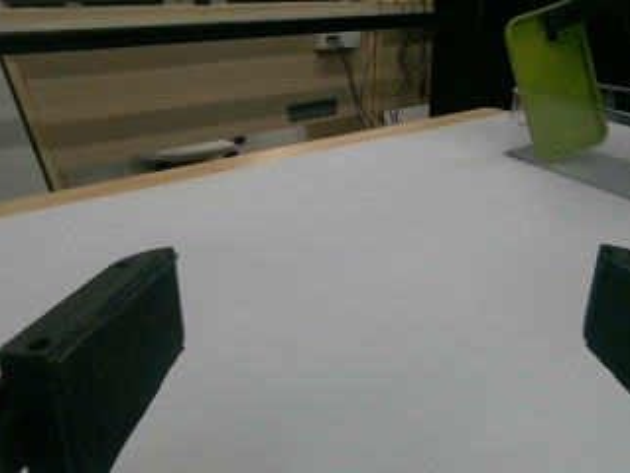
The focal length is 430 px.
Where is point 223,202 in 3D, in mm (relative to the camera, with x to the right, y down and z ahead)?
(-83, -31, 395)

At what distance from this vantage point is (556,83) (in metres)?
0.455

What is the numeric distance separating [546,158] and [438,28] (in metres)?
1.247

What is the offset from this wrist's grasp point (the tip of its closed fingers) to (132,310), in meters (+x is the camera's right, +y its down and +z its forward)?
(-0.047, 0.005, -0.038)

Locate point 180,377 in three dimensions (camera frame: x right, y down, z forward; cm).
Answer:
(-6.7, 7.1, 21.7)

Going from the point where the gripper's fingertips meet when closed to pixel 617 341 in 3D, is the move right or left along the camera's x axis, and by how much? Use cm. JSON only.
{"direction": "right", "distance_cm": 4.4}

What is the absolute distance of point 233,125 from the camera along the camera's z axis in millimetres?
1521

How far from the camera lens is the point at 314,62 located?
1.548 meters

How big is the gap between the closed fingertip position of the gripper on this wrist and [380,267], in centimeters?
18.4

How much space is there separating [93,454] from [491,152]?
0.502 m

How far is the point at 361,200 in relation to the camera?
1.275ft

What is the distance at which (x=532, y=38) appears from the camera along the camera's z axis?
1.446ft

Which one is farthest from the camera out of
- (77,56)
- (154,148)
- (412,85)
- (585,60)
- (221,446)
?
(412,85)

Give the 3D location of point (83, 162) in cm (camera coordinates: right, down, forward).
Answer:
(-71.4, -22.9, 135.6)

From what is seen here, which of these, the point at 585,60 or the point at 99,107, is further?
the point at 99,107

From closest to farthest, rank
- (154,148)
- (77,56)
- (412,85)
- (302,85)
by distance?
1. (77,56)
2. (154,148)
3. (302,85)
4. (412,85)

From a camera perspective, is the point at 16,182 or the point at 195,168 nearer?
the point at 195,168

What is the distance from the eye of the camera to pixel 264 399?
20.3 cm

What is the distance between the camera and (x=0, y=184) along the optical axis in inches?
49.11

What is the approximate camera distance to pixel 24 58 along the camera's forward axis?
3.827 ft

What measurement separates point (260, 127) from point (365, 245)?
4.376ft

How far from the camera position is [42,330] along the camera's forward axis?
0.209ft

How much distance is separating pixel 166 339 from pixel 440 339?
177 millimetres

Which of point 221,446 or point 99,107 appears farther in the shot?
point 99,107

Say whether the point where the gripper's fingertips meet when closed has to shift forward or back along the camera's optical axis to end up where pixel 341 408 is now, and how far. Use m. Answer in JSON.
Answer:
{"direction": "forward", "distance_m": 0.083}

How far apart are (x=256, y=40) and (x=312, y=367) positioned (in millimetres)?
1412

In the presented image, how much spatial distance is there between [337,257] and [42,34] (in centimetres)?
93.9
